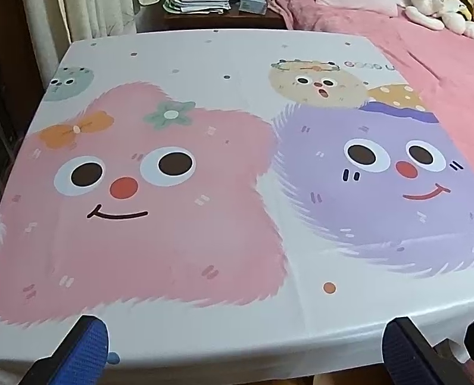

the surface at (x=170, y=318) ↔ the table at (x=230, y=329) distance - 5.9 centimetres
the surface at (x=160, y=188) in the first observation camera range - 44.5 centimetres
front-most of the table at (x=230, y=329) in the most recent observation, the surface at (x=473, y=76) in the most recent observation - the table at (x=230, y=329) in the most recent observation
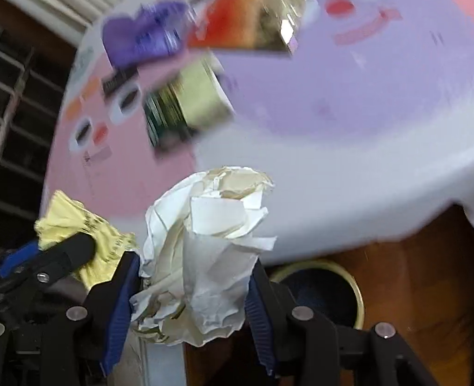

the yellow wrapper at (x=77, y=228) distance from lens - 16.0 centimetres
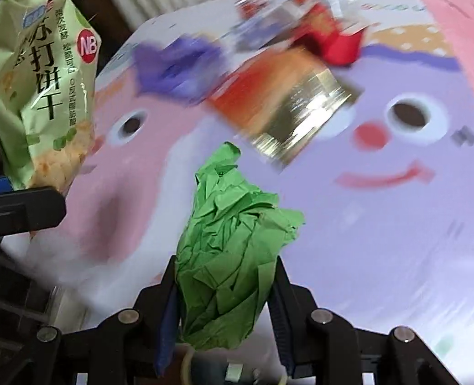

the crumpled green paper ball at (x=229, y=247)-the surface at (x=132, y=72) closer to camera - the crumpled green paper ball at (x=229, y=247)
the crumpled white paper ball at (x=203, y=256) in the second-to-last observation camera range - 10.2 centimetres
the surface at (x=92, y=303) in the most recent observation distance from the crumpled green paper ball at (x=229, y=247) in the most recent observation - 19.0 centimetres
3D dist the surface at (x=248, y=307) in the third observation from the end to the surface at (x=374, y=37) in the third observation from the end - 121.7 centimetres
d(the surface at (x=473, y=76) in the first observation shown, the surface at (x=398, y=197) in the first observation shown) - 108.5 centimetres
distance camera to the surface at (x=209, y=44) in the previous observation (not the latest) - 32.4 centimetres
